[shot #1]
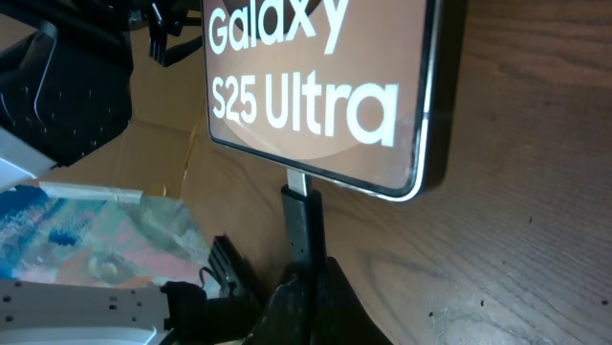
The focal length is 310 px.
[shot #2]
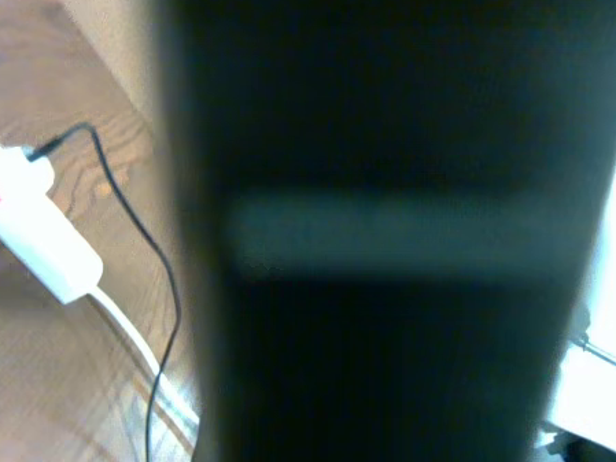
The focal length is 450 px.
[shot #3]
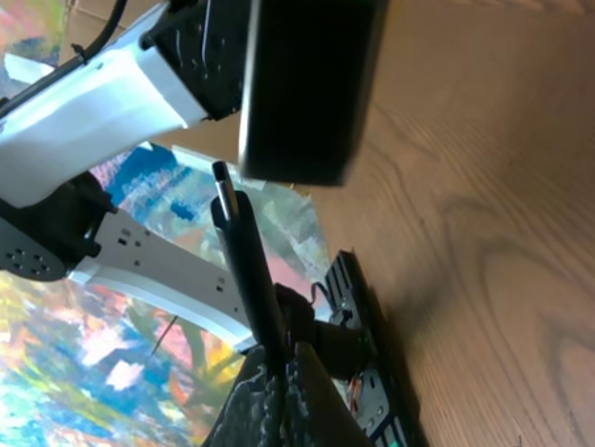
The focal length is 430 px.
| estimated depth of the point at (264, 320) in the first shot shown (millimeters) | 63 |
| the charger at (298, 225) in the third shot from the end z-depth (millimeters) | 86 |
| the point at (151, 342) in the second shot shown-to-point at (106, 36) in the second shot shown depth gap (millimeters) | 201 |
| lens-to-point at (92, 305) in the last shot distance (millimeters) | 1158 |
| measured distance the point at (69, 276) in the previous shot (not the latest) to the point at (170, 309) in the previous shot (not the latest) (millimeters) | 180 |
